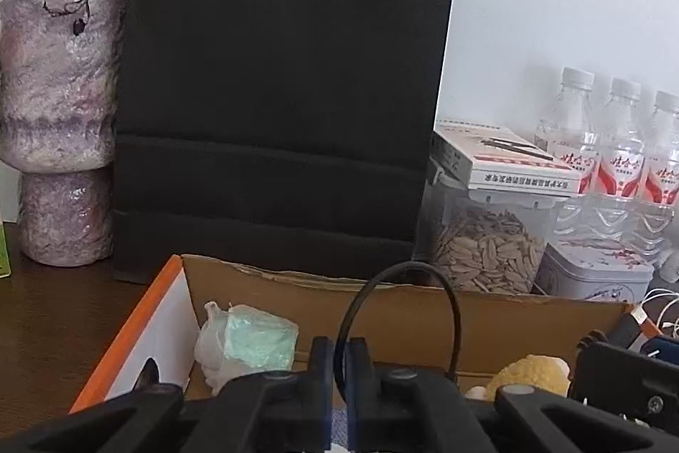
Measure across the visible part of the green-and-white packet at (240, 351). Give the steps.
Physical span: about 5.7 cm
Edges: (196, 341), (292, 364)
Span in the image = sqrt((292 - 196)^2 + (364 - 341)^2) = 99 px
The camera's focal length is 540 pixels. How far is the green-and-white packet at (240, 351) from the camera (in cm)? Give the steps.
Depth = focal length * physical span / span in the image = 540 * 5.7 / 99 = 31.1 cm
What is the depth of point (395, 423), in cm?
9.2
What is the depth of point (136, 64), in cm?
39.2
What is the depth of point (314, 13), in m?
0.39
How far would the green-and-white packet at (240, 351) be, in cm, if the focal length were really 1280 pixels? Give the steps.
Depth = focal length * physical span / span in the image = 1280 * 5.7 / 99 = 73.7 cm
